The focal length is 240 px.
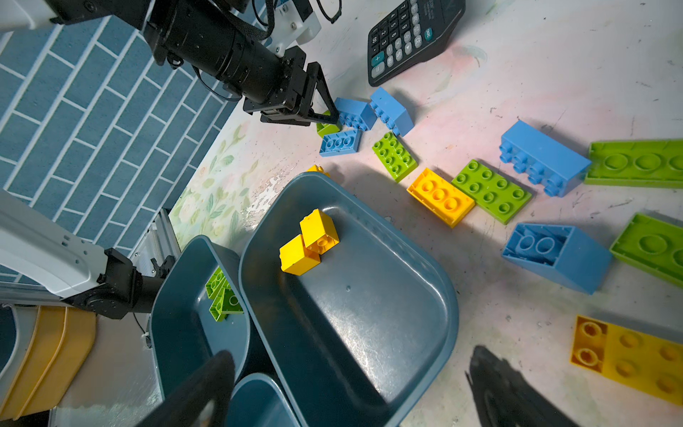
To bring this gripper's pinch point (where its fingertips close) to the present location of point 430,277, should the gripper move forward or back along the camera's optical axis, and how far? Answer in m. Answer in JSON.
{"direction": "forward", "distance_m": 0.140}

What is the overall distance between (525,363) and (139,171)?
0.83 metres

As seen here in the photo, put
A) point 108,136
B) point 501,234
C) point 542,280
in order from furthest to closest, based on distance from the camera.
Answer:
point 108,136, point 501,234, point 542,280

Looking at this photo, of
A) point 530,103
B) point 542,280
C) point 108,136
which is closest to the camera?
point 542,280

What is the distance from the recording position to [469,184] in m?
0.24

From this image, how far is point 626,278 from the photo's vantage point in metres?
0.17

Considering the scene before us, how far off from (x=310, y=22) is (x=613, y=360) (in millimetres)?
377

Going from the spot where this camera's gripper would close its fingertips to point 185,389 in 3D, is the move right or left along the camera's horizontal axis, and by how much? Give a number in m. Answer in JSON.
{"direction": "left", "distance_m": 0.048}

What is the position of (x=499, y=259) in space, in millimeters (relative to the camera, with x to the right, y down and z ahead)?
(137, 30, 216)

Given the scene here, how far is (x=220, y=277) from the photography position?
40.8cm

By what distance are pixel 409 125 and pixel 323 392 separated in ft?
0.97

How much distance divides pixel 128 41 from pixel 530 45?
2.410 feet

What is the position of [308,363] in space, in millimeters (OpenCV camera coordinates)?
(-38, 134, 245)

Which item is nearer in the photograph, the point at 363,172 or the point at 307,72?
the point at 307,72

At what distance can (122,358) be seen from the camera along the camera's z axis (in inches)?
20.69

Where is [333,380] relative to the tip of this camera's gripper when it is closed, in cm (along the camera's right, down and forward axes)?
(-1.2, 9.9, 14.9)

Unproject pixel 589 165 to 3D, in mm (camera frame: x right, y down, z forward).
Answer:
(182, -41, 179)

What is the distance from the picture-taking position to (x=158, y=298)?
15.37 inches

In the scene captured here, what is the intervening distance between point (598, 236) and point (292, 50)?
1.067 feet

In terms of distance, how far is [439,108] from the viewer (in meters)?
0.30

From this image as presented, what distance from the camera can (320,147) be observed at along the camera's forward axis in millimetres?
376

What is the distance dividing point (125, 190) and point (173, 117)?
21.5cm

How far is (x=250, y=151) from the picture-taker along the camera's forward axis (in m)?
0.52

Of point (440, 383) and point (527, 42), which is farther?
point (527, 42)

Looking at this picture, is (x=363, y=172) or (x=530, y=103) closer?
(x=530, y=103)

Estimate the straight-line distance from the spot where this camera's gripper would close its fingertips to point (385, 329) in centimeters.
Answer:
16.5

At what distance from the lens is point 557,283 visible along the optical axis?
0.19 meters
